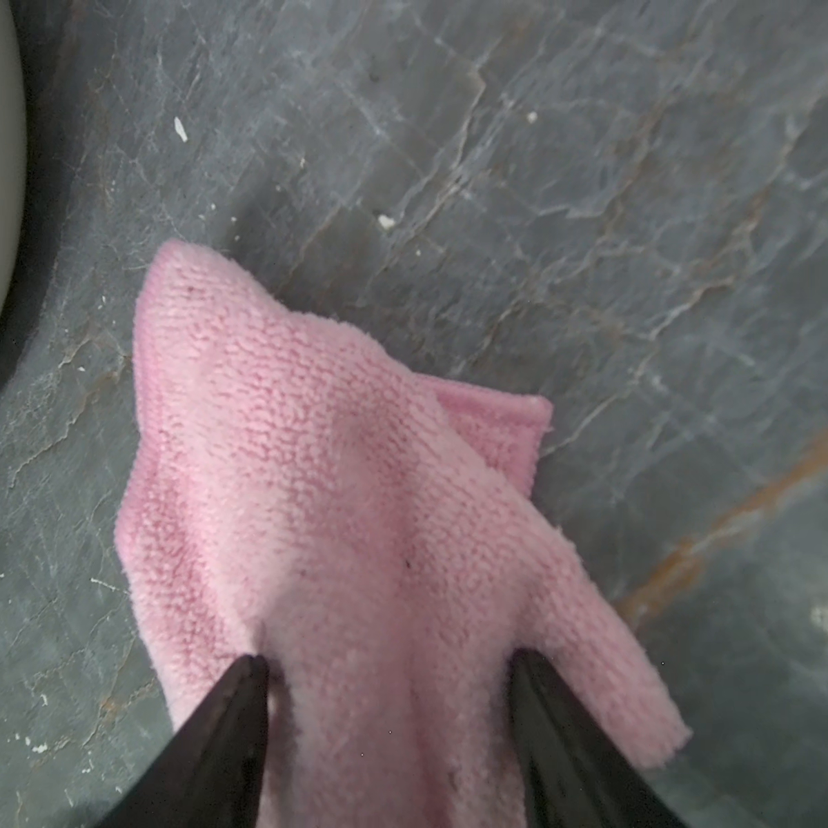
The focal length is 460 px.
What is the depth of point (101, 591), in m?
0.18
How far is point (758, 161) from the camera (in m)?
0.08
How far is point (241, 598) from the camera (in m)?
0.10
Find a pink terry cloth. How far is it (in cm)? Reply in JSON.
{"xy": [335, 536], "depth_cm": 9.4}
